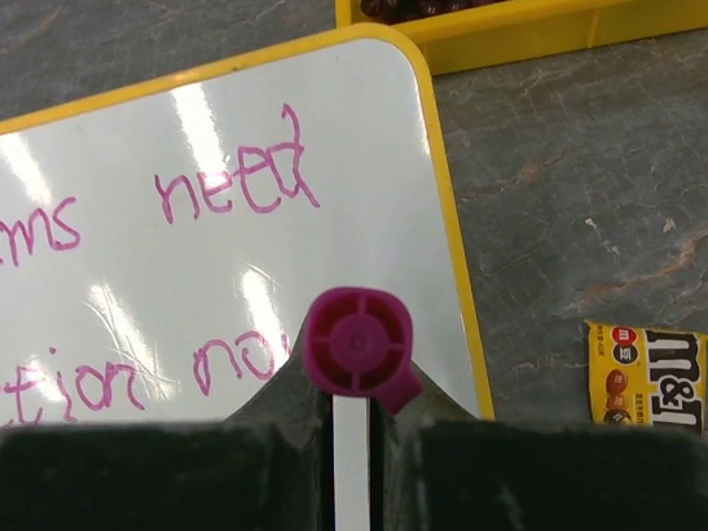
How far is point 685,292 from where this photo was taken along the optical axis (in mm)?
301

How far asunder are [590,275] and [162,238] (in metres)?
0.254

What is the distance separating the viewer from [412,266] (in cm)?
21.0

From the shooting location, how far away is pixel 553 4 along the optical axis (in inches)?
13.46

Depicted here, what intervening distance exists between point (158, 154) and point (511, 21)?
26.8cm

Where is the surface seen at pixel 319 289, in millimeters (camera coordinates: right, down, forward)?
(-15, 10, 215)

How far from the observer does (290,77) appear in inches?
8.07

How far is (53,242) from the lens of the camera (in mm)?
232

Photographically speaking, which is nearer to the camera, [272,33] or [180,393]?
[180,393]

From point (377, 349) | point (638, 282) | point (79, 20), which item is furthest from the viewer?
point (79, 20)

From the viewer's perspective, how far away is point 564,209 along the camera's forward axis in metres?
0.341

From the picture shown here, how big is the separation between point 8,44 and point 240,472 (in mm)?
707

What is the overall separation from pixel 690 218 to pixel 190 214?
0.304 m

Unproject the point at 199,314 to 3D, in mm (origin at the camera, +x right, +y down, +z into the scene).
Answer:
(-69, 22, 227)

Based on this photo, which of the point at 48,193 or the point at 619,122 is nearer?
the point at 48,193

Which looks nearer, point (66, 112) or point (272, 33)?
point (66, 112)

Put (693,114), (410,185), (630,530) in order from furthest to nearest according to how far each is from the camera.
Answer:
1. (693,114)
2. (410,185)
3. (630,530)

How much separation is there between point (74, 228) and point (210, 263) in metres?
0.066

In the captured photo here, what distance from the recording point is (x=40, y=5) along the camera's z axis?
59.1 cm

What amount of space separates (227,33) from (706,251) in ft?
1.473

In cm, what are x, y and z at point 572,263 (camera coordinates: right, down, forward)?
(14.1, -0.1, 32.4)

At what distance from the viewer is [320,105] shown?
0.674 feet

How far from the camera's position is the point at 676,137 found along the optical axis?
1.133 ft
